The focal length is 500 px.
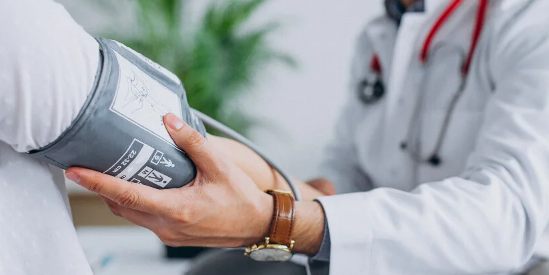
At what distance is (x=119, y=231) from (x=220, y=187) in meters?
1.83

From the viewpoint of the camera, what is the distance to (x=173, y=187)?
0.53m

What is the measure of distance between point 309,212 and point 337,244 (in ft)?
0.18

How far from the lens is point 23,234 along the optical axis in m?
0.49

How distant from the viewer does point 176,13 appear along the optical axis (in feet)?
6.48

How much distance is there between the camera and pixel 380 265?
650 mm

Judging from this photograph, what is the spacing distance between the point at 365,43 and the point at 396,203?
2.21 feet

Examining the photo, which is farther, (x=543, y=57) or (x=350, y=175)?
(x=350, y=175)

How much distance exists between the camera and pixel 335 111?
8.01 ft

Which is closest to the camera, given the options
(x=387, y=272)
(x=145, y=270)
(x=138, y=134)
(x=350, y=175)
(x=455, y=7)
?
(x=138, y=134)

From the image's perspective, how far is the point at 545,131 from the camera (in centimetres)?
68

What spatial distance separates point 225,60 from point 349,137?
36.3 inches

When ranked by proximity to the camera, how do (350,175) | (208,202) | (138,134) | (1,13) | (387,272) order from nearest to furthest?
(1,13)
(138,134)
(208,202)
(387,272)
(350,175)

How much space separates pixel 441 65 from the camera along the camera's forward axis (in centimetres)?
94

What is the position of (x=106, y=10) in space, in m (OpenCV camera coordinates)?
(-0.72, -0.55, 2.14)

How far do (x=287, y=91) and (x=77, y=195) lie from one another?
3.76 ft

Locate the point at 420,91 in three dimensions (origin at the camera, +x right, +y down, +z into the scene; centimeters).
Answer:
(28, -9, 97)

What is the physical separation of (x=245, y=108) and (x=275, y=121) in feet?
0.58

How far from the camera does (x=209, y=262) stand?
94 centimetres

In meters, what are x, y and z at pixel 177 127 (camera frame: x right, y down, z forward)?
(-0.10, -0.01, 0.50)

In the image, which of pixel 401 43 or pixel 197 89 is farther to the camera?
pixel 197 89

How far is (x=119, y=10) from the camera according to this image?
87.6 inches

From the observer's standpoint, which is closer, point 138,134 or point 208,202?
point 138,134
